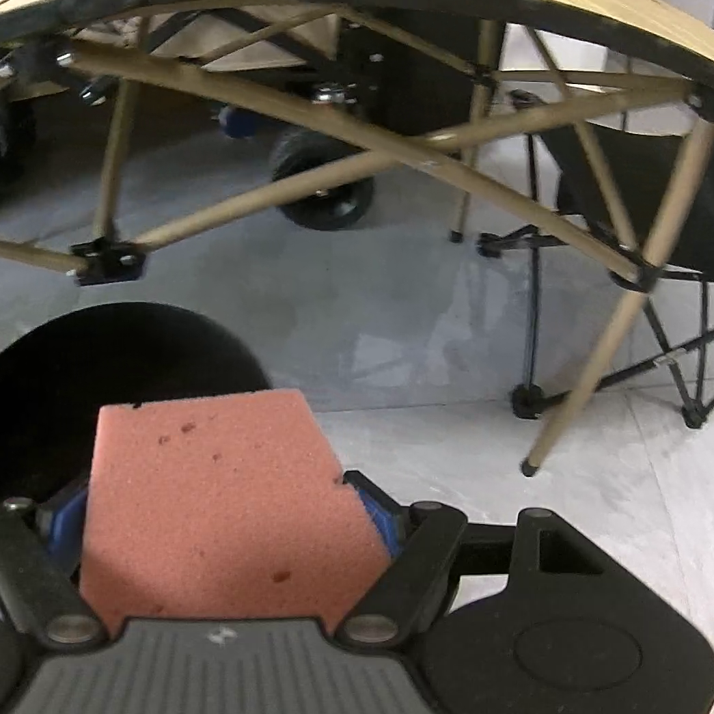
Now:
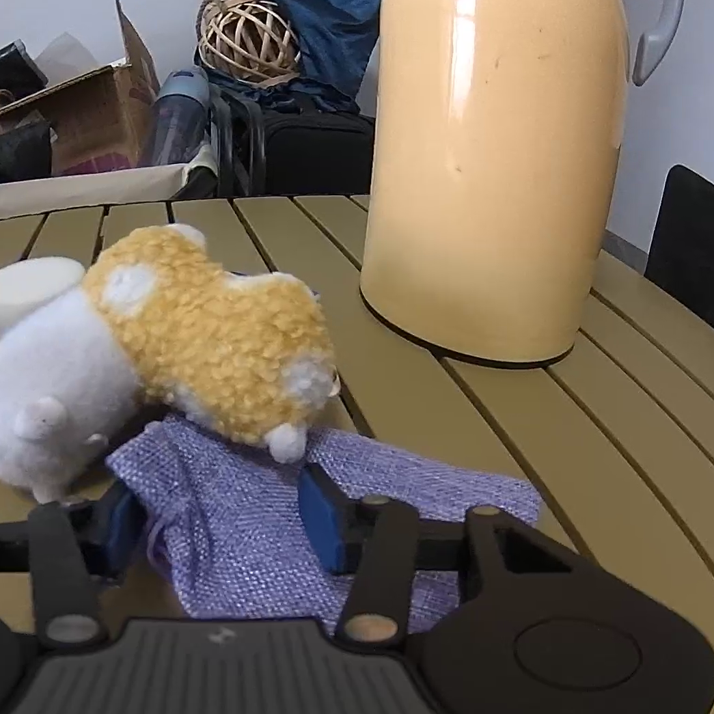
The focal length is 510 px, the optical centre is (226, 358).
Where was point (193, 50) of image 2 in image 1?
out of view
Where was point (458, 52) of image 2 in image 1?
out of view
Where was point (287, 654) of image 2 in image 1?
on the gripper
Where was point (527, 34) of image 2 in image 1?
out of view
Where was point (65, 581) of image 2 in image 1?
on the gripper
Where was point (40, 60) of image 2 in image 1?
out of view
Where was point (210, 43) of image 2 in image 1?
out of view
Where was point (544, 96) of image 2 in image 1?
out of view
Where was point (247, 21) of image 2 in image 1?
out of view
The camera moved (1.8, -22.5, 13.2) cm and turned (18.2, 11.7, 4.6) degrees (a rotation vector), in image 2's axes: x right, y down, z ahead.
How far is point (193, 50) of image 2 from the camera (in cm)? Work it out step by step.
Same point in image 1: out of view, so can't triangulate
Depth by eye ≈ 87.0 cm
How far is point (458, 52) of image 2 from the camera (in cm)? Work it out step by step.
Same point in image 1: out of view, so can't triangulate
Depth by eye ≈ 17.5 cm
